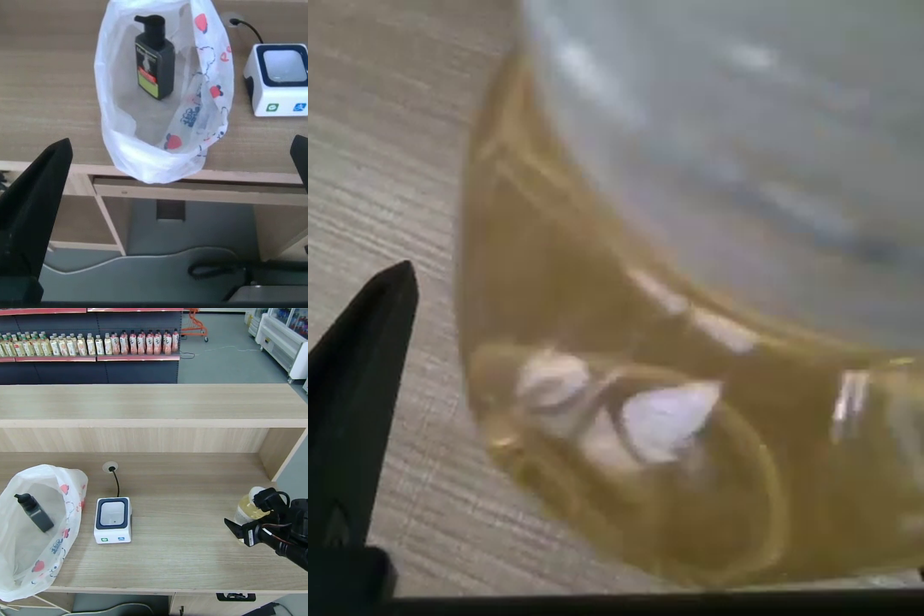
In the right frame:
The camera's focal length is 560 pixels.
Q1. Checking: how far is pixel (519, 224) from my camera right now? Roughly is fine.
A1. ~187 mm

Q2. Which is farther away in this picture, pixel (508, 298) or pixel (515, 34)?
A2. pixel (515, 34)

Q3. Distance of pixel (542, 187) from the lens? Roughly is fine.
A3. ~192 mm

